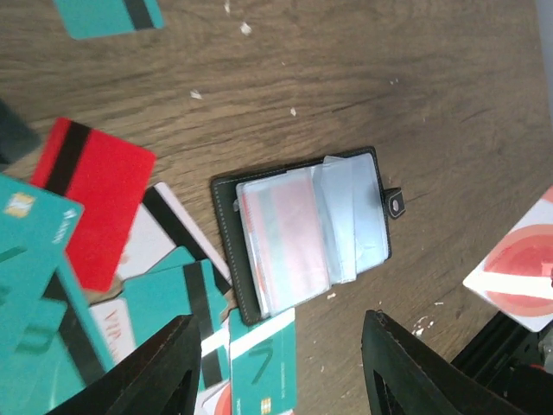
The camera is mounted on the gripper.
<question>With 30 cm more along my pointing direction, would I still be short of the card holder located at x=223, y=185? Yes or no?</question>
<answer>No</answer>
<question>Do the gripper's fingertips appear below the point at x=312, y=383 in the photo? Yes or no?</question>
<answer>No</answer>
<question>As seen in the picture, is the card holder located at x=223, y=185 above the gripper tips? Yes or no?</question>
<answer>Yes</answer>
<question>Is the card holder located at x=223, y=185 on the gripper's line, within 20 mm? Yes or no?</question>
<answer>No</answer>
